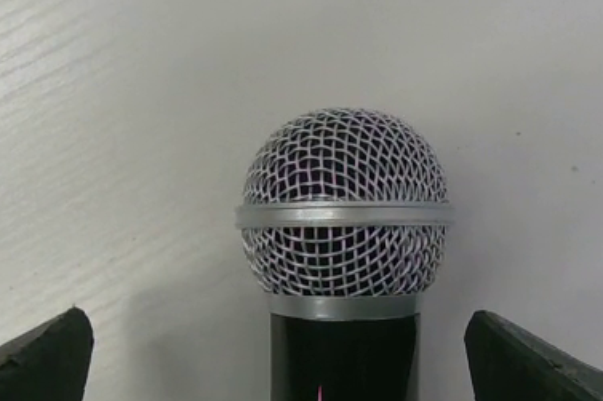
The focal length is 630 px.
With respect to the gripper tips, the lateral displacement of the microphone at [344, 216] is 1.3cm right.
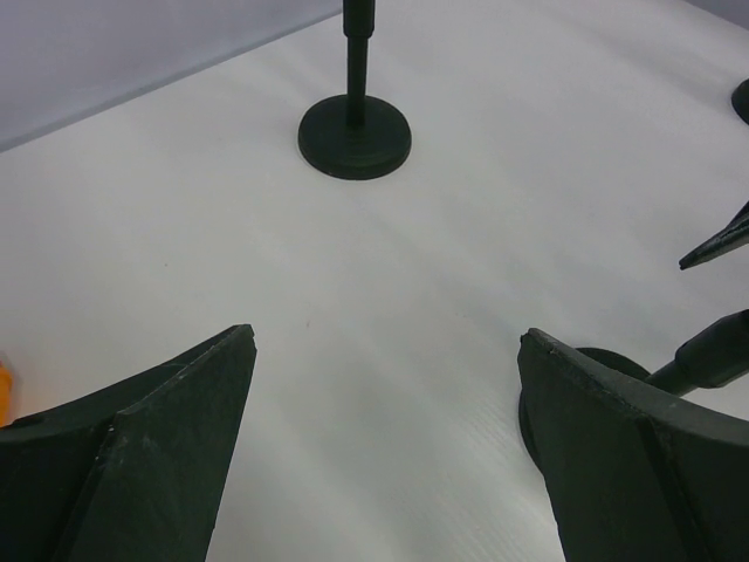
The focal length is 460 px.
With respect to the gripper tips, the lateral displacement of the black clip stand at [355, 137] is 2.8cm left.
